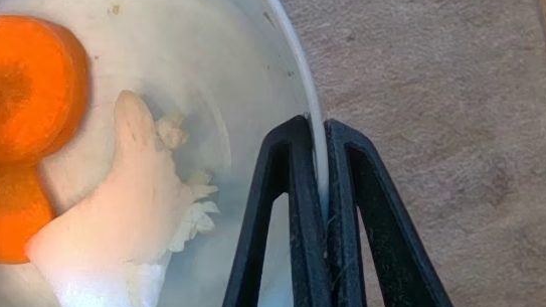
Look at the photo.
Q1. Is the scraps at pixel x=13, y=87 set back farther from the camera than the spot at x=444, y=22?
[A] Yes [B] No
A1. B

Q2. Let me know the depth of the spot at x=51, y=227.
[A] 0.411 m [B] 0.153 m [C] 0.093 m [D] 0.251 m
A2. B

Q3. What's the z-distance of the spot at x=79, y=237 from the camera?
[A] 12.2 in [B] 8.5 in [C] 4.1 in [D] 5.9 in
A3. D

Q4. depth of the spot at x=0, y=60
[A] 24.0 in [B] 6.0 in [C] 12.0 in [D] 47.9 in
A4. B

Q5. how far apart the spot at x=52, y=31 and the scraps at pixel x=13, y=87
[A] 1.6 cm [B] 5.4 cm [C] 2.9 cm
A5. A

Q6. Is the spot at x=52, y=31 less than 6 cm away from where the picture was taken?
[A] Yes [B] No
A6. B

